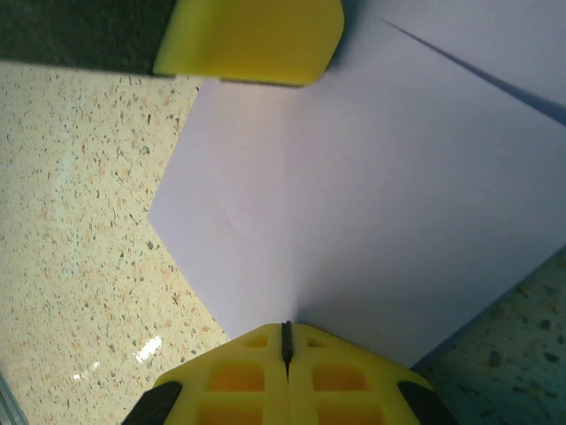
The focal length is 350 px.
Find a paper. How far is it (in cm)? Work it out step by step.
Location: (368, 204)
Edges: (293, 318), (444, 59)
Size in pixels = √((444 - 293)² + (318 - 59)²) = 300 px
Real size ≈ 7.1 cm
Depth = focal length · real size / size in pixels = 350 · 7.1 / 300 = 8.3 cm
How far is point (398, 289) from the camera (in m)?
0.076
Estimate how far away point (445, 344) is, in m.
0.071
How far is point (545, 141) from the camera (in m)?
0.059
